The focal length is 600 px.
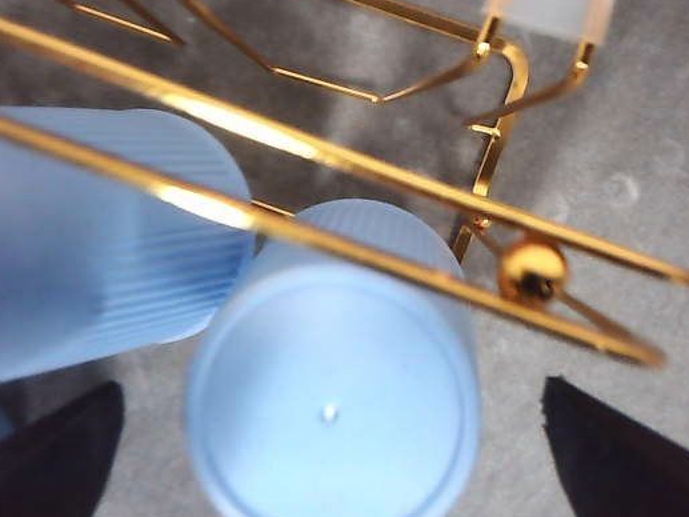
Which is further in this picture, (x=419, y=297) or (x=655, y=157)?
(x=655, y=157)

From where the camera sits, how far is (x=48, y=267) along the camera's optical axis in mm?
121

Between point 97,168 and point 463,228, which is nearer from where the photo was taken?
point 97,168

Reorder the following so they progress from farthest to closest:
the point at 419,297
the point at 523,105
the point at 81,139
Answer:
the point at 523,105, the point at 81,139, the point at 419,297

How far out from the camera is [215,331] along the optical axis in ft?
0.356

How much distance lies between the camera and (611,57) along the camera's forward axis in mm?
227

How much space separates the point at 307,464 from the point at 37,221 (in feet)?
0.233

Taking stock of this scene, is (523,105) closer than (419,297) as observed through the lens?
No

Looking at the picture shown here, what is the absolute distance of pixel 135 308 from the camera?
0.153 metres

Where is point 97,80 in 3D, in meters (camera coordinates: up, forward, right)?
(0.071, 0.238, -0.098)

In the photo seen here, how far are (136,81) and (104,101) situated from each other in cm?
18.2

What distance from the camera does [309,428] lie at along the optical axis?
109mm

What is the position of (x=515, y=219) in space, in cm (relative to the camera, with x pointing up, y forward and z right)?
(0.5, 7.8, 2.2)

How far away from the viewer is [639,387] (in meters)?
0.254

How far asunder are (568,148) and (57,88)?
8.00 inches

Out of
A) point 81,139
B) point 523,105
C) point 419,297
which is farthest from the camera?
point 523,105

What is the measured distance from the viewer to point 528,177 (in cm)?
23.8

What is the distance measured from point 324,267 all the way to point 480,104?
151 millimetres

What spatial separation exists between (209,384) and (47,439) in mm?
27

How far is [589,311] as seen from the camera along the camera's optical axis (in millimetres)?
243

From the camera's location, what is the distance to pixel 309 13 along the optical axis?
230 millimetres

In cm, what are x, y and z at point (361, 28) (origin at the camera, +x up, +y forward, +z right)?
(8.8, 23.0, 0.7)
